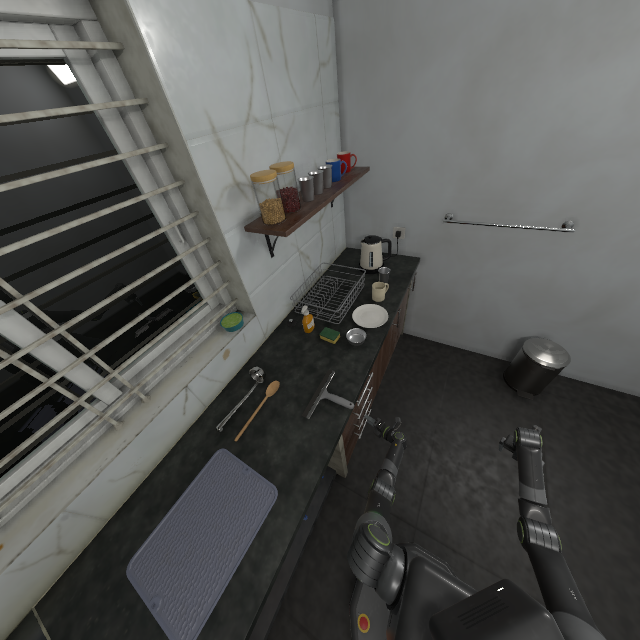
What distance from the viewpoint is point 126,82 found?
702mm

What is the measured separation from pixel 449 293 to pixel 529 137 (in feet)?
3.176

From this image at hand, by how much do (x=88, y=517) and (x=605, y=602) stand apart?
2.132 meters

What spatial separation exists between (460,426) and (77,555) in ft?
6.462

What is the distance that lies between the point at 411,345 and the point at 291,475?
1689 mm

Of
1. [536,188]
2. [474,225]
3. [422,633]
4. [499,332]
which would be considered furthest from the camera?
[499,332]

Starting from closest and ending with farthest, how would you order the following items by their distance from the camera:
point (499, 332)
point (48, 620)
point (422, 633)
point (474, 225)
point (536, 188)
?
point (422, 633) → point (48, 620) → point (536, 188) → point (474, 225) → point (499, 332)

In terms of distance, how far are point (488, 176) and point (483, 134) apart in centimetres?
20.1

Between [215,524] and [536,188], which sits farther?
[536,188]

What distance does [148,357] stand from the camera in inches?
39.34

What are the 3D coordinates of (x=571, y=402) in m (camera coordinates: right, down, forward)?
(1.766, 0.579, 1.711)

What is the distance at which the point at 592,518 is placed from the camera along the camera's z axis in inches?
50.50

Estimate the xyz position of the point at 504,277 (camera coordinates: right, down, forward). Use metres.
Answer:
(1.209, -0.278, 1.596)

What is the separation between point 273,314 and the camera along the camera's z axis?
4.513 feet

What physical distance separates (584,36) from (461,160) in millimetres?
504

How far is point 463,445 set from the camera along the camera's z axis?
160.1 cm

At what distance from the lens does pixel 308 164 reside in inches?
51.50

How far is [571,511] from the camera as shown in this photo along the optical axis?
1312 millimetres

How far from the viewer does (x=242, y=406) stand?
1.091m

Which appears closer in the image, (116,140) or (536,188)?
(116,140)

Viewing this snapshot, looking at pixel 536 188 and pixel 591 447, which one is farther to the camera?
pixel 591 447

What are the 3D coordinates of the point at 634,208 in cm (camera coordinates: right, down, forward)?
(146.2, -51.8, 113.3)

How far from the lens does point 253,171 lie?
1002 mm
